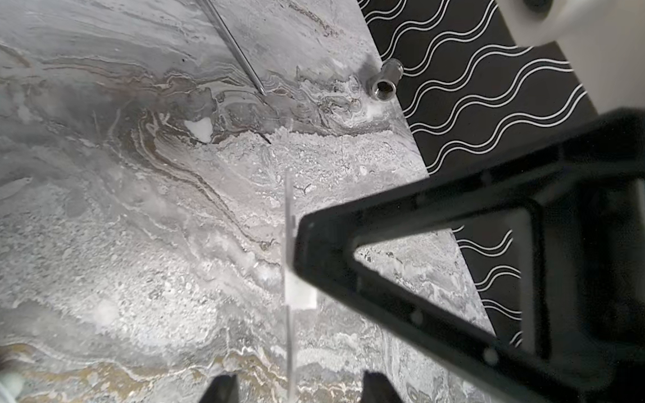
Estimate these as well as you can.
* **camera distance difference the point at (x=407, y=155) vs the point at (x=5, y=117):** 27.4 cm
* **the point at (x=54, y=44) z distance from camera:** 20.4 cm
* **extra depth of the point at (x=222, y=114) over the point at (x=1, y=36):** 9.0 cm
* **closest between the point at (x=325, y=126) and the point at (x=39, y=67):** The point at (x=39, y=67)
* **line length the point at (x=5, y=117) to the point at (x=1, y=36):** 4.4 cm
* **est. distance the point at (x=39, y=67) to the point at (x=407, y=155):** 36.2 cm
